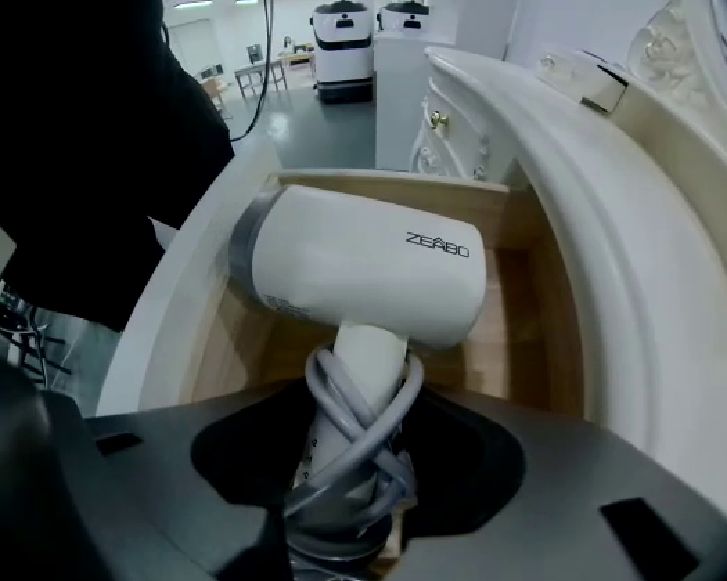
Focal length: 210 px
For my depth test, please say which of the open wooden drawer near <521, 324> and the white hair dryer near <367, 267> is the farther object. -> The open wooden drawer
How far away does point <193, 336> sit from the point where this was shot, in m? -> 0.100m
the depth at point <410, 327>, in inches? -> 3.5in
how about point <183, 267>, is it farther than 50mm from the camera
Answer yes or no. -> Yes
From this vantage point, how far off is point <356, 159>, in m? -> 1.249m
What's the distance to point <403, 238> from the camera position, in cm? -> 8.5cm
